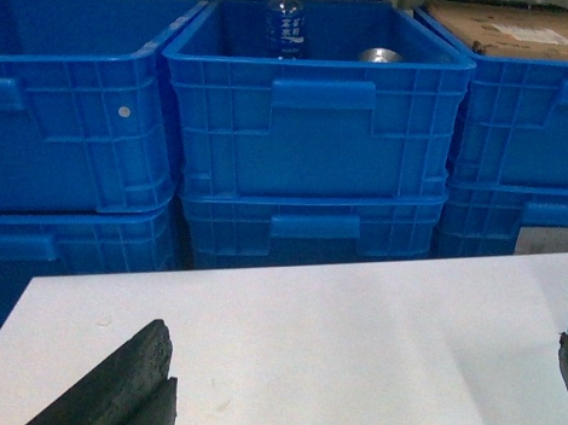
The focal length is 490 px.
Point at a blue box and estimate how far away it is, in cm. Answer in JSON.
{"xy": [328, 124], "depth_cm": 51.6}
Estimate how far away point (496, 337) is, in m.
0.458
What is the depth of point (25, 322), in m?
0.448
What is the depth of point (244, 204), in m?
0.556
